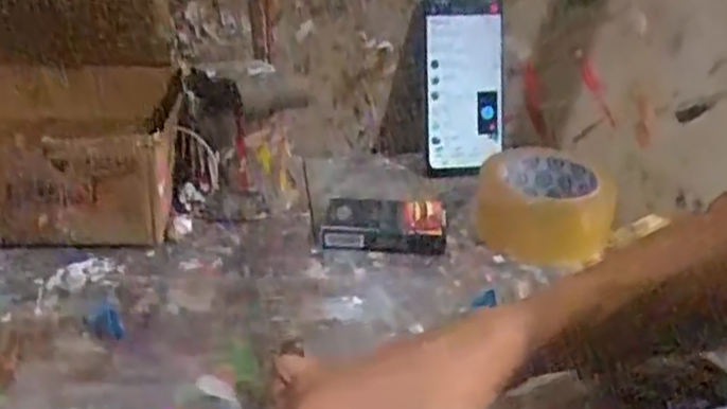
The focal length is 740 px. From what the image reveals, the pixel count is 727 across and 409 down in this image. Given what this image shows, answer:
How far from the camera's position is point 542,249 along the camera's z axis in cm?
72.4

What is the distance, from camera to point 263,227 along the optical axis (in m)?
0.595

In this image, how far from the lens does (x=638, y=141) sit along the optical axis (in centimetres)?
73.1

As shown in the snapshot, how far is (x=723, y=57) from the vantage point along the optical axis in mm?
715

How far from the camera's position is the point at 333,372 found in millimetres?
358

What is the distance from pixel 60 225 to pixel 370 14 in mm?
336

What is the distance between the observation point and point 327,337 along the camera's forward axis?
0.481 metres

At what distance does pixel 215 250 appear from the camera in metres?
0.559

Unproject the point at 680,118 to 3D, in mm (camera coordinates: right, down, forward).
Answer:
(312, -85, 732)

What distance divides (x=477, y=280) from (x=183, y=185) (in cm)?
24.2

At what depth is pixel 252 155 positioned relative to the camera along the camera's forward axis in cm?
57.6

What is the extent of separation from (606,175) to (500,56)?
17.2cm

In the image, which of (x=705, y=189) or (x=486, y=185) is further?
(x=705, y=189)

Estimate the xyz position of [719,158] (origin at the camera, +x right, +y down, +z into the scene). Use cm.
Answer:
(36.2, -4.7, 75.7)

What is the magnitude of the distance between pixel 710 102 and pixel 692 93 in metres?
0.026

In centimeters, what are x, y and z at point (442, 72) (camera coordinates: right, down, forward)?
(6.9, -11.6, 65.2)

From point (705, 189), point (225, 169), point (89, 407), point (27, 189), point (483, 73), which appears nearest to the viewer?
point (89, 407)

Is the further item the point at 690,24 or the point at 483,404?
the point at 690,24

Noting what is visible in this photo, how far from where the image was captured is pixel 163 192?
0.554 m

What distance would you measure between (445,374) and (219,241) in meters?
0.276

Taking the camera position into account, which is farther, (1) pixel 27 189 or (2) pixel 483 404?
(1) pixel 27 189

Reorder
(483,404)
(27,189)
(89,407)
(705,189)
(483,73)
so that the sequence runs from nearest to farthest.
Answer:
1. (483,404)
2. (89,407)
3. (27,189)
4. (483,73)
5. (705,189)

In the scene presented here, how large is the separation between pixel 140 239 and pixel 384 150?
0.252 meters
